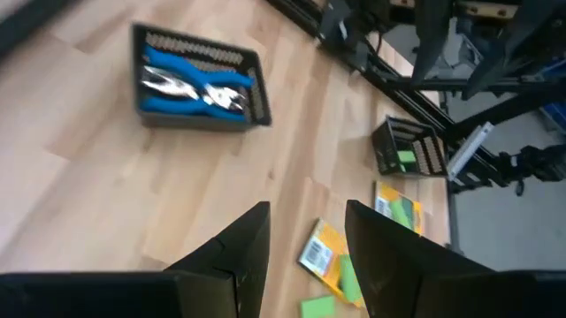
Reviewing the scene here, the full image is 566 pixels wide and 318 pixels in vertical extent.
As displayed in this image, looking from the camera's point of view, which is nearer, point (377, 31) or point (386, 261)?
point (386, 261)

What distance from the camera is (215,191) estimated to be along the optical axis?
0.343 m

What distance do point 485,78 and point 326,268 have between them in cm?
28.3

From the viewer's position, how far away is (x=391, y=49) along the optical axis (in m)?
0.736

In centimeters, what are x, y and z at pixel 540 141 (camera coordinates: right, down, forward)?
(339.7, -27.0, 376.1)

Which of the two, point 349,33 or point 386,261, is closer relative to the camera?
point 386,261

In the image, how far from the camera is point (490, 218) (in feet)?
7.923

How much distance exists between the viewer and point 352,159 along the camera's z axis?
501 mm

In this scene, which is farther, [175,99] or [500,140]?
[500,140]

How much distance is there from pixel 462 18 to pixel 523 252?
3144 millimetres

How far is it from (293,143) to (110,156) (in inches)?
9.55

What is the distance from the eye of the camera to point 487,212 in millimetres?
2436

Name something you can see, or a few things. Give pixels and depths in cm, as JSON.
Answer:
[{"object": "blue-handled pliers", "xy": [196, 87], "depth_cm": 33.8}]

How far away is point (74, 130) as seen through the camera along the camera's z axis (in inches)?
11.19

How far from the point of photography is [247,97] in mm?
384

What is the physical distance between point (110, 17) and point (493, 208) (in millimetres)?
3042

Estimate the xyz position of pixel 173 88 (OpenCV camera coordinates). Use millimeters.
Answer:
(-128, -85, 329)

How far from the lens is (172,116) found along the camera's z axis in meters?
0.306
